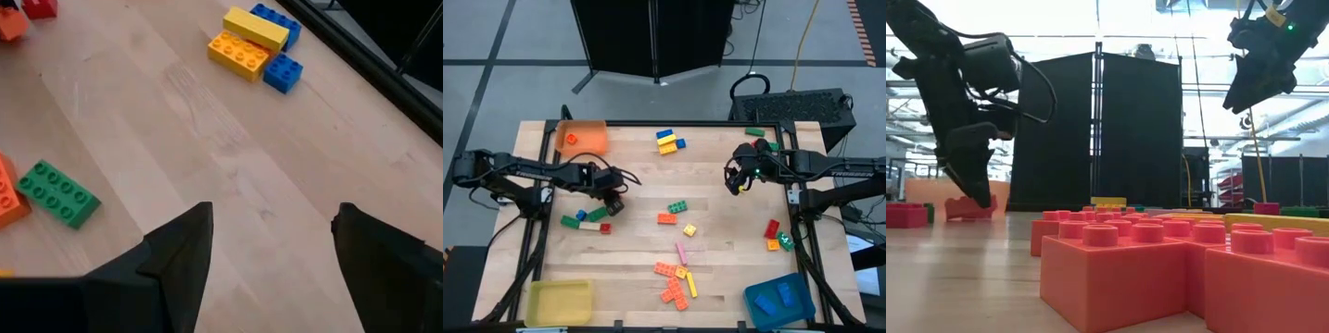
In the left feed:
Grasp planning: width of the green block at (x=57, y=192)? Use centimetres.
About 3.1 cm.
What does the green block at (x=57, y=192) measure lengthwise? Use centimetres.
close to 6.7 cm
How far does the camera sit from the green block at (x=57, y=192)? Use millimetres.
Looks like 273 mm.
